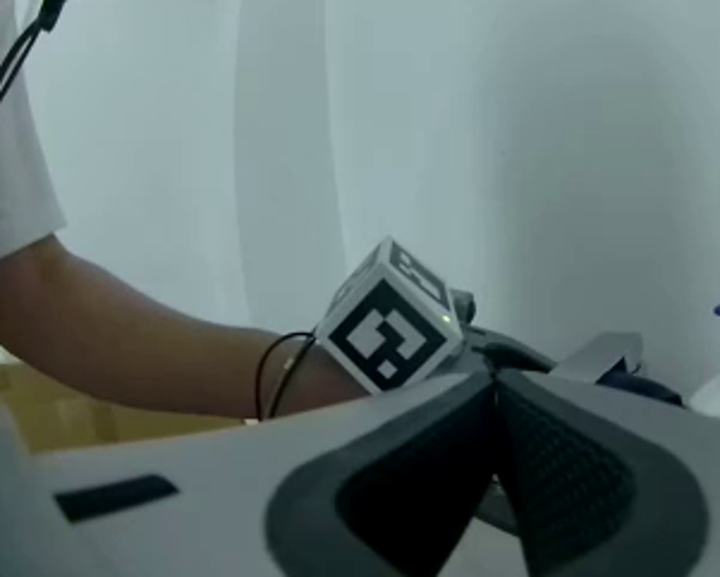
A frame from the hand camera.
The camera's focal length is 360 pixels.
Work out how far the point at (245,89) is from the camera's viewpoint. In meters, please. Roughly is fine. 0.68 m.
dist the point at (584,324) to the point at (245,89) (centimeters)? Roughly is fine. 73 cm.
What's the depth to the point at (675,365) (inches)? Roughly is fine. 10 in.
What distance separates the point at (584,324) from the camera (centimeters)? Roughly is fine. 34 cm.
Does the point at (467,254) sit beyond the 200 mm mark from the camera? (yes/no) Yes.
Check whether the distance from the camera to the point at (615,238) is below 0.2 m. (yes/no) No.
